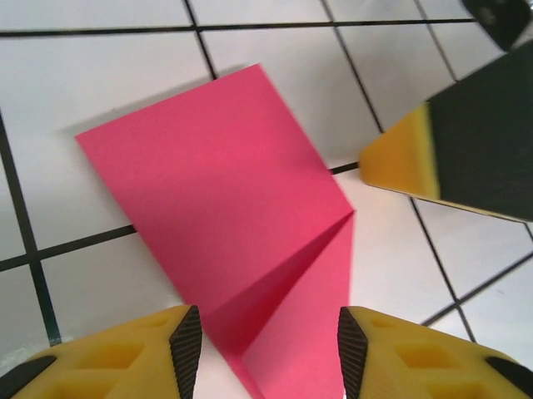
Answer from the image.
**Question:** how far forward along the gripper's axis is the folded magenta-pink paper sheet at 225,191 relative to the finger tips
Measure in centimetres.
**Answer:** The folded magenta-pink paper sheet at 225,191 is 7.6 centimetres ahead.

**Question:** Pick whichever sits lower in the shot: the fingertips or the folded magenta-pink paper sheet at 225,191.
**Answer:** The fingertips are lower in the shot.

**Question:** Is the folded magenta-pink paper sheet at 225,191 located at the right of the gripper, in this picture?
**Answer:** No.

